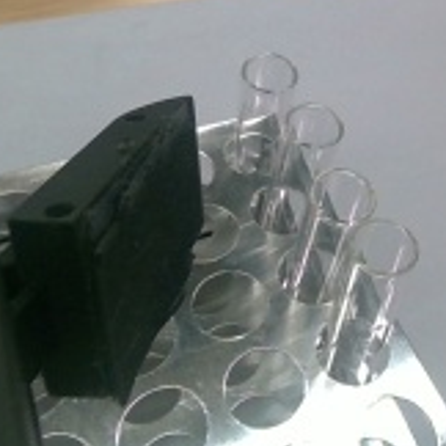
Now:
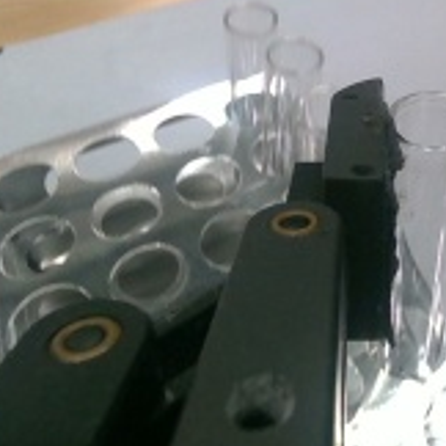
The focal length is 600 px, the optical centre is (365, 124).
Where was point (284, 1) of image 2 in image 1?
[288, 13]
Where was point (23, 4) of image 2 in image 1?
out of view
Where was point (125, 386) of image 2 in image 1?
on the gripper
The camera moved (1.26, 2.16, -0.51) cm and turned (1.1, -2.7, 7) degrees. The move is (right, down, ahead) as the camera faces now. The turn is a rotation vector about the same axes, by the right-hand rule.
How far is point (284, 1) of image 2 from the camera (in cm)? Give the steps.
Match in image 1: (288, 13)
Lens distortion: small
Corrected for the turn = (288, 13) rotated by (-1.1, 2.7, -7) degrees = (305, 34)
Parallax in y = 34 − 1 = 33 px
Pixels from centre = 34 − 124 = -90 px
Depth = (focal length × move down − pixels from centre × move ahead) / parallax = (600 × 2.16 − (-90) × (-0.51)) / 33 = (1296 − 45.9) / 33 = 1250.1 / 33 = 37.9 cm
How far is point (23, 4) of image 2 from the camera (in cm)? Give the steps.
Match in image 1: out of view, so can't triangulate
Depth by eye ≈ 40.2 cm
